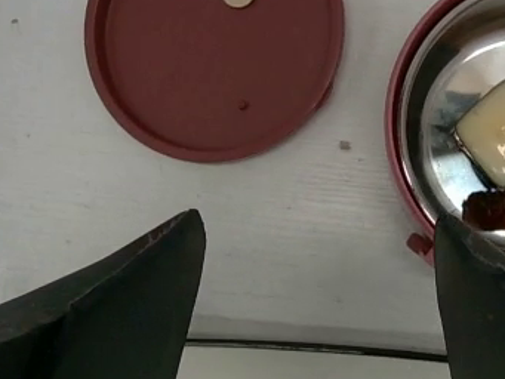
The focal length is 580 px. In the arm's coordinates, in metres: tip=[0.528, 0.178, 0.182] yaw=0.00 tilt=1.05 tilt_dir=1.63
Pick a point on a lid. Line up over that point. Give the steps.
Lid: pixel (213, 30)
Spot straight below the gripper: (360, 242)
Offset right in the picture ≈ -0.080 m
Offset up in the picture ≈ 0.115 m
Picture right, in the arm's axes = (cos(yaw), sin(yaw)) = (cos(0.00), sin(0.00)) = (1.000, 0.000)
Picture up, in the arm's axes = (-sin(yaw), cos(yaw)) = (0.000, 1.000)
Move = offset right · picture right + offset up · picture up = -0.080 · (1.000, 0.000) + 0.115 · (0.000, 1.000) = (-0.080, 0.115) m
New position = tip + move = (0.528, 0.178) + (-0.080, 0.115) = (0.448, 0.293) m
Distance to move = √((-0.080)² + 0.115²) = 0.140 m
Lined up to begin with (within 0.02 m)? 0.140 ≥ 0.02, so no
